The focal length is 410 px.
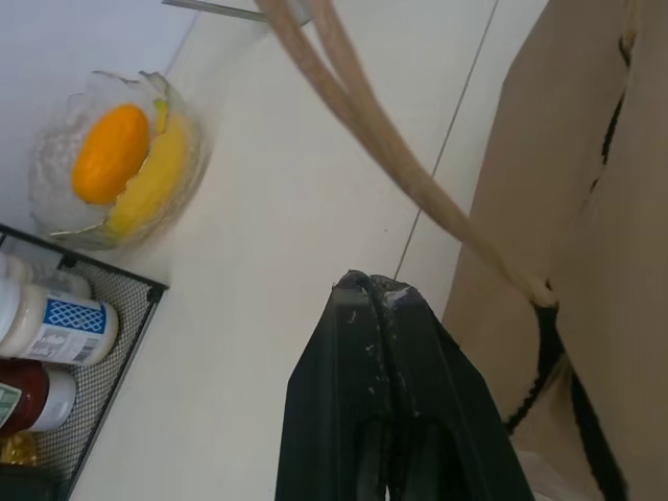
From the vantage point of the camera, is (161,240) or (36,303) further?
(161,240)

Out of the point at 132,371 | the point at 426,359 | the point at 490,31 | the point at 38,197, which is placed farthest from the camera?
the point at 38,197

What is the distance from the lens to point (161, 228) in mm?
408

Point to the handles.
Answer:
(397, 145)

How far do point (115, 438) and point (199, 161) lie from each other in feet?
0.87

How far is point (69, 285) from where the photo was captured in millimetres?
388

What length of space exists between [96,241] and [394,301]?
400mm

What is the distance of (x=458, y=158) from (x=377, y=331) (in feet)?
0.72

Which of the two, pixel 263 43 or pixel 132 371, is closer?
pixel 132 371

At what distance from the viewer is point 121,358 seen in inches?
14.42

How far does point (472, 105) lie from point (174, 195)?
0.28 metres

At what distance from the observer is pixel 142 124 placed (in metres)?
0.42

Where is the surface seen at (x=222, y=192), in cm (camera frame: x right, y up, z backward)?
(-10.2, 5.6, -37.9)

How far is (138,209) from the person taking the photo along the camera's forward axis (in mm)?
386

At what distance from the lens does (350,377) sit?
0.06 metres

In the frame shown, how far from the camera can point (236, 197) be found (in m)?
0.37

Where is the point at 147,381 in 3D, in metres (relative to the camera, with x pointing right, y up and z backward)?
(-0.154, -0.106, -0.340)

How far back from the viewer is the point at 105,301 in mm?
404
